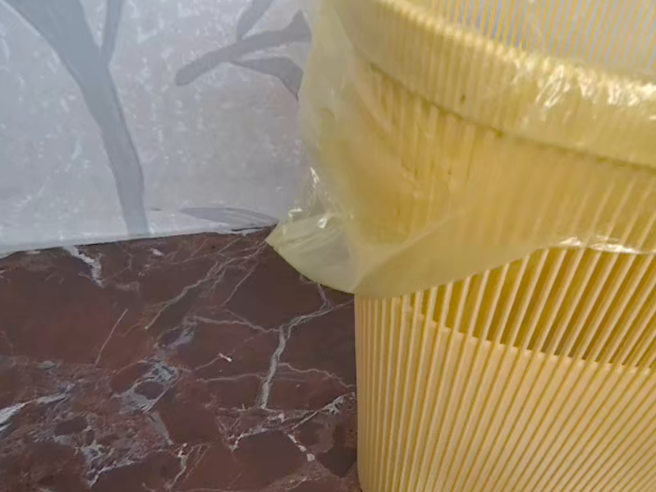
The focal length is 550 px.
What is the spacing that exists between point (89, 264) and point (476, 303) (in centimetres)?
42.9

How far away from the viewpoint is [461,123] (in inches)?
6.26

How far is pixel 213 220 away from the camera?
1.950ft

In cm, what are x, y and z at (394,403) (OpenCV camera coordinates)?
(3.4, 7.4, 26.7)

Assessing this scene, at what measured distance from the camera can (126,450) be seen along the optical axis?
394mm

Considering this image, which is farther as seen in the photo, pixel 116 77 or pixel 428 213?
pixel 116 77

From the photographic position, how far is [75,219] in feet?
1.895

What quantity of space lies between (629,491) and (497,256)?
7.34 inches

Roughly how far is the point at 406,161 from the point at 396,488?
8.18 inches

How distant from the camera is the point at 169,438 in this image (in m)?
0.402

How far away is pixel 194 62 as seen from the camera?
0.526m

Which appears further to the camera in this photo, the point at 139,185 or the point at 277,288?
the point at 139,185

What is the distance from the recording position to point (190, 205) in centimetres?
59.9

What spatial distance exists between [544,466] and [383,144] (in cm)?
17.2

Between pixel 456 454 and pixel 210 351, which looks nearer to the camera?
pixel 456 454

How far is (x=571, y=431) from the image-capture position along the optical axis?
22.9 centimetres

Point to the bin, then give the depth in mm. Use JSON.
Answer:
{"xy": [534, 406], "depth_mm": 222}

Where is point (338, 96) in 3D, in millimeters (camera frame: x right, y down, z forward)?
(6, -46, 202)
